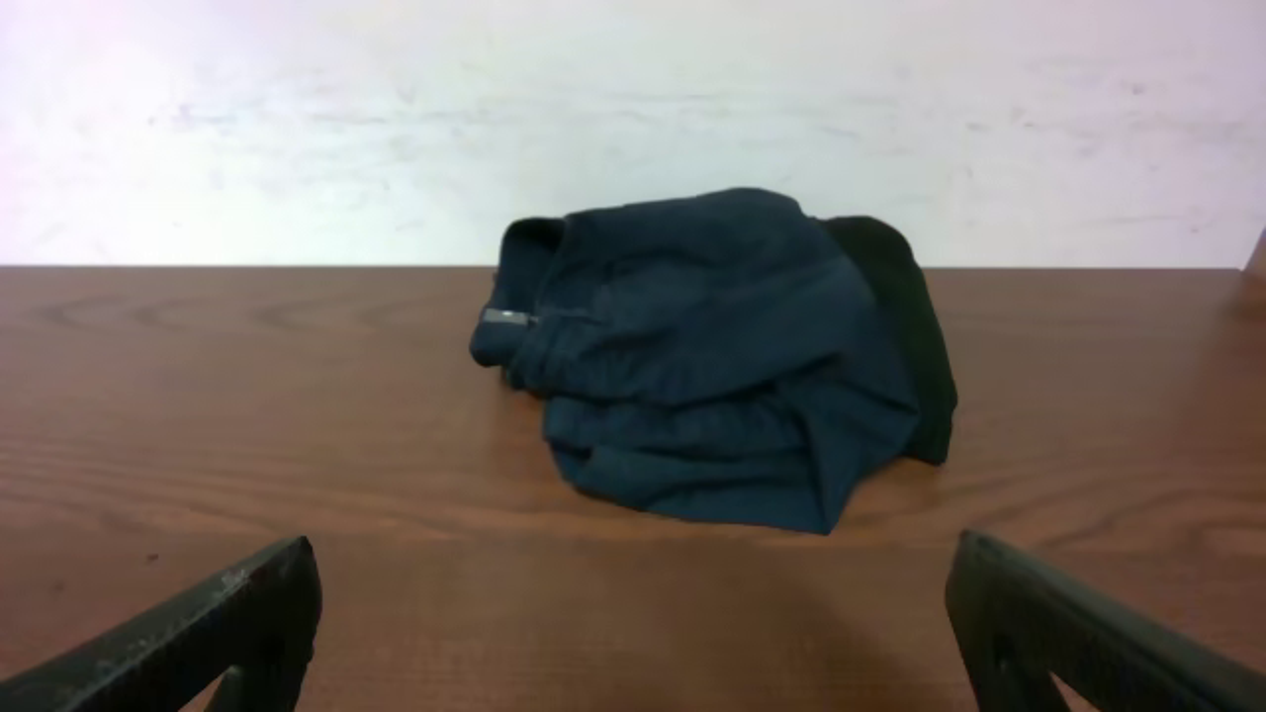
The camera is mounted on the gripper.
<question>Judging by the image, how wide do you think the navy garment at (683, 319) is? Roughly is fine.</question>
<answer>0.26 m</answer>
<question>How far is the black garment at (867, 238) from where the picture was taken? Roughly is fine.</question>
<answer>0.53 m</answer>
